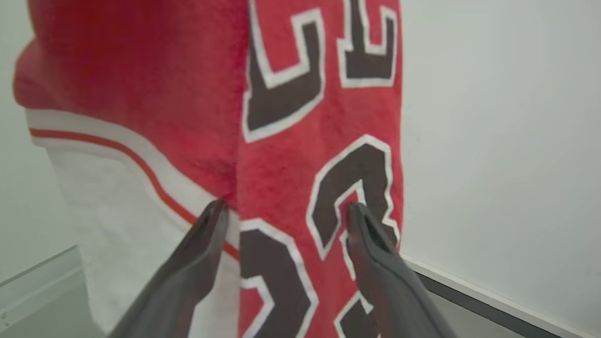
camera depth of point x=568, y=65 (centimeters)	44.4
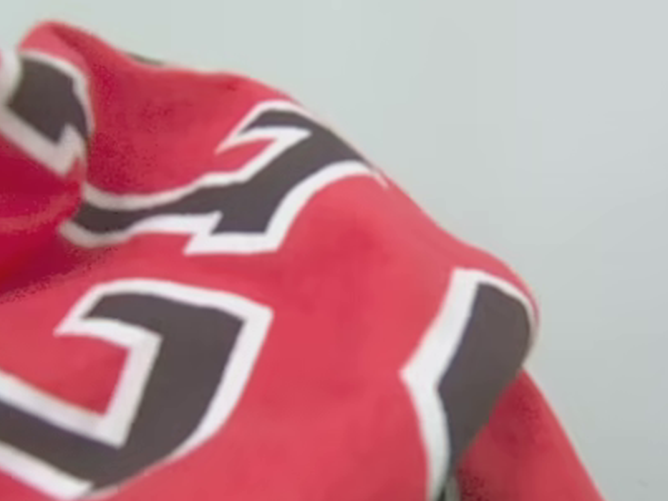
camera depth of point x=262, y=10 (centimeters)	62.2
